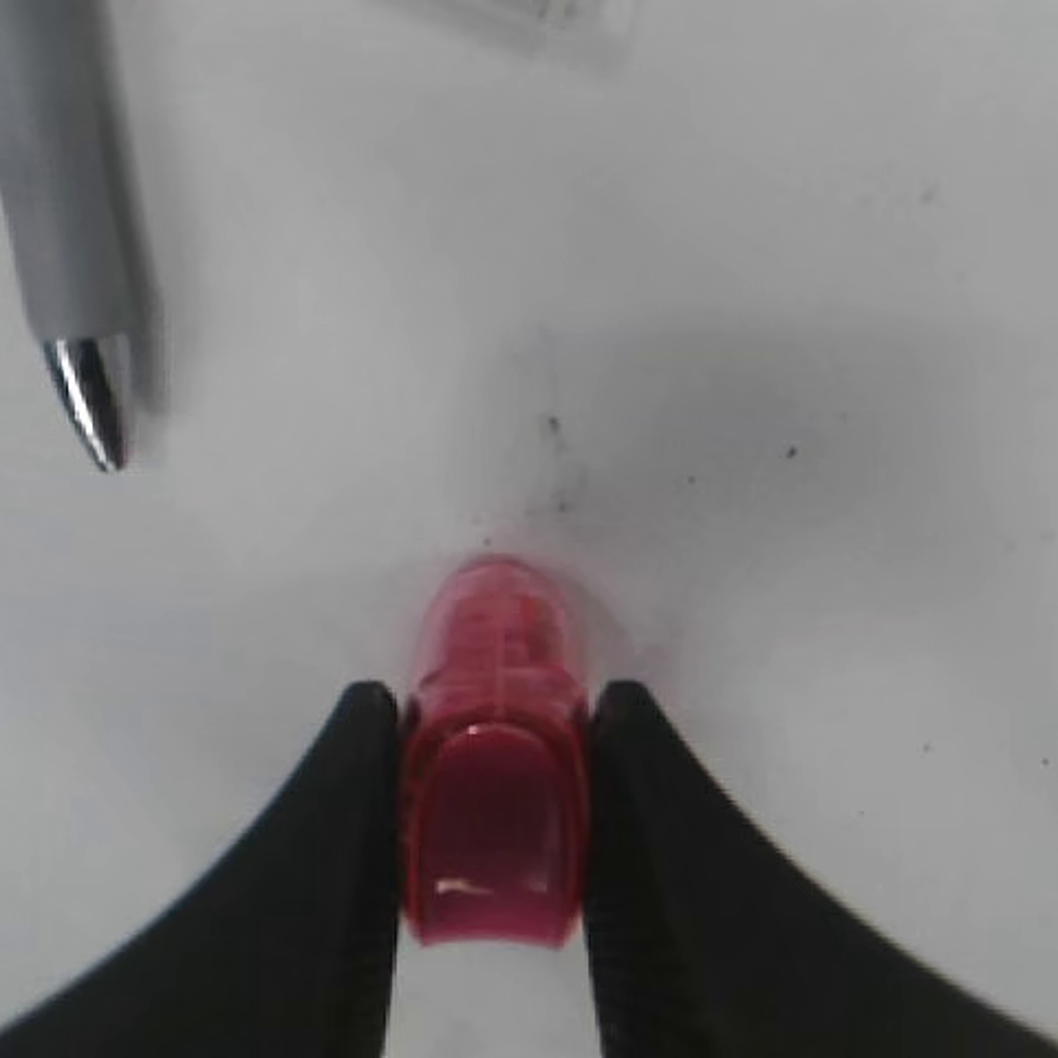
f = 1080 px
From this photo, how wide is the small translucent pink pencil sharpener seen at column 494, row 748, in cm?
That'd be about 1.7 centimeters.

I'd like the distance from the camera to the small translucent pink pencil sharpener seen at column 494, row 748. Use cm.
10.2 centimeters, roughly.

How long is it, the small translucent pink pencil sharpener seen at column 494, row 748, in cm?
It's 4.3 centimeters long.

